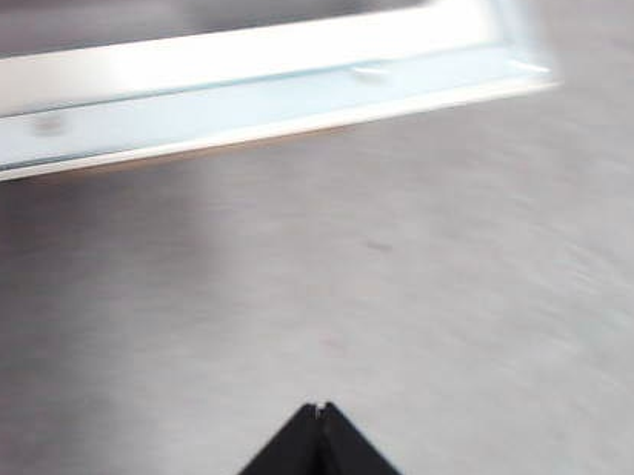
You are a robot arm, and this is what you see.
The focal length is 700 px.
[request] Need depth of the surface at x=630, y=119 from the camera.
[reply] 0.378 meters or so.
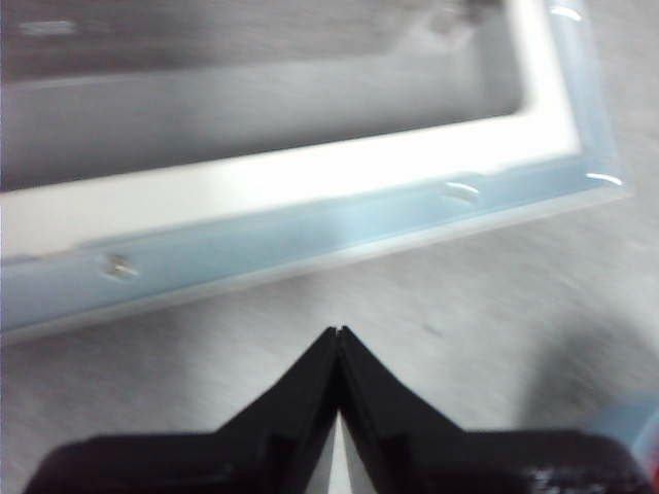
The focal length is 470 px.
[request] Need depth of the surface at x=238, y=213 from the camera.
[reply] 0.156 meters or so.
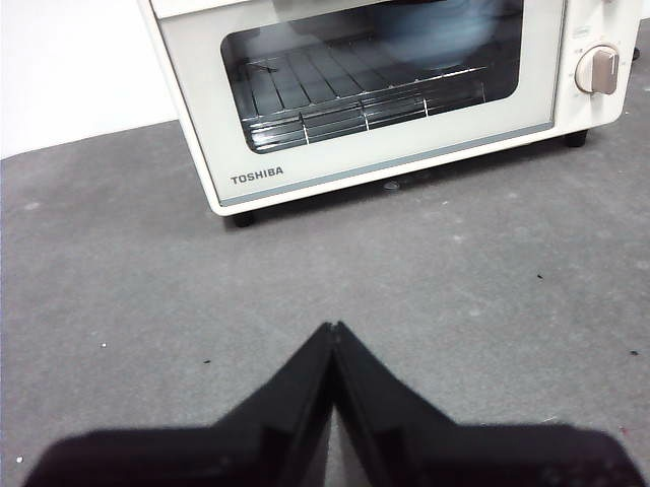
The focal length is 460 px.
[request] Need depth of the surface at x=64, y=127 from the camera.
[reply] 0.655 meters or so.
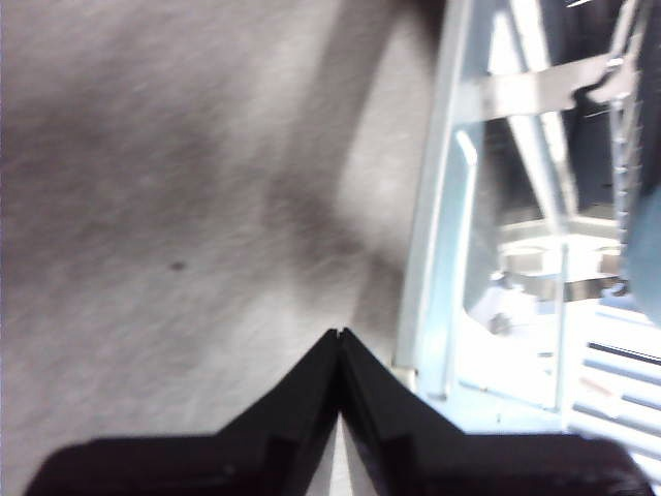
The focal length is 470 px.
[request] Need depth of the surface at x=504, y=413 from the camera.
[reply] 0.286 meters or so.
